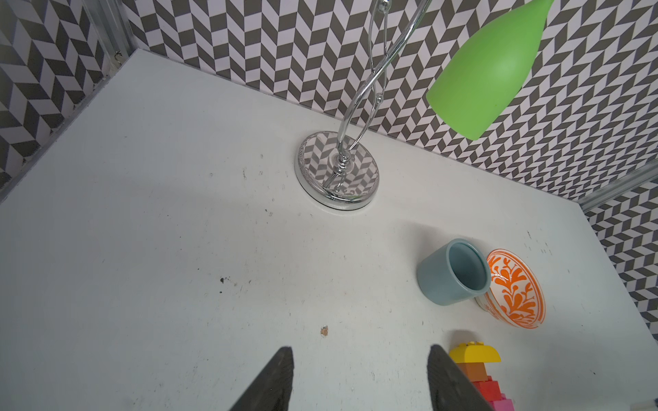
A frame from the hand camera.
Q: Where, left or right, would the orange-patterned bowl located at column 512, row 300 be in a left-right mirrored copy of the picture?
a: left b: right
A: a
Q: Would the blue-grey cup be cut away before the middle if you cropped the photo bit by bit from its left side?
a: yes b: no
A: b
